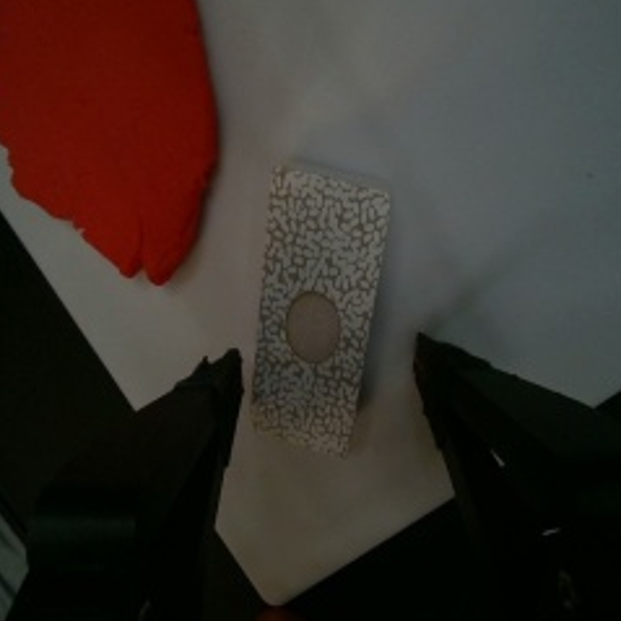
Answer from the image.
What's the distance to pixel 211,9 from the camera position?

13.6 cm

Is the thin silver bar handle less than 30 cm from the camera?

not visible

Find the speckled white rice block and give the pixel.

315,307

